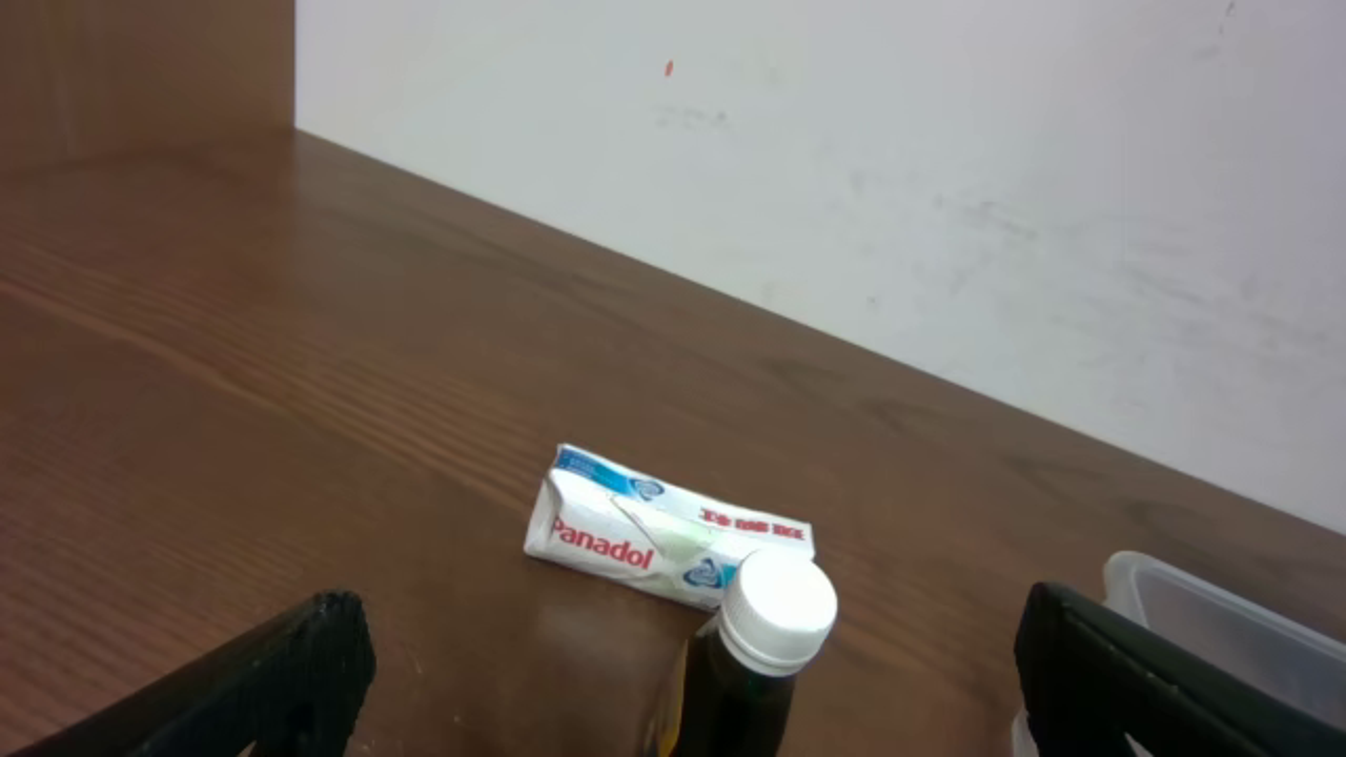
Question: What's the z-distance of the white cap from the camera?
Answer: 0.183 meters.

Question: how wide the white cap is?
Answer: 0.028 meters.

